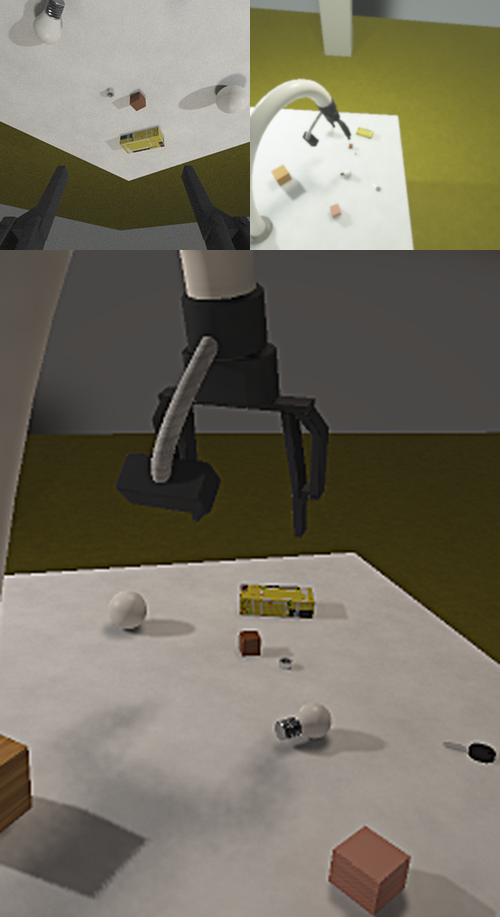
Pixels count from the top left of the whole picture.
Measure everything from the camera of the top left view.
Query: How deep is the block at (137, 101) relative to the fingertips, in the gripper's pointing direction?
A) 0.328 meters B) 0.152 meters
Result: B) 0.152 meters
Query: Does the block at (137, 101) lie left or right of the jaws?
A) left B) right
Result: B) right
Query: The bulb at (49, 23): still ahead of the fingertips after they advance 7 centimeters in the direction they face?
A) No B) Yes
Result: B) Yes
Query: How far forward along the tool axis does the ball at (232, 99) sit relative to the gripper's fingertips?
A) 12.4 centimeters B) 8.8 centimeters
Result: A) 12.4 centimeters
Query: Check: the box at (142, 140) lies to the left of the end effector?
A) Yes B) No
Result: B) No
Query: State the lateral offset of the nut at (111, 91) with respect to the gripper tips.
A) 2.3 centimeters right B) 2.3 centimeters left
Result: B) 2.3 centimeters left
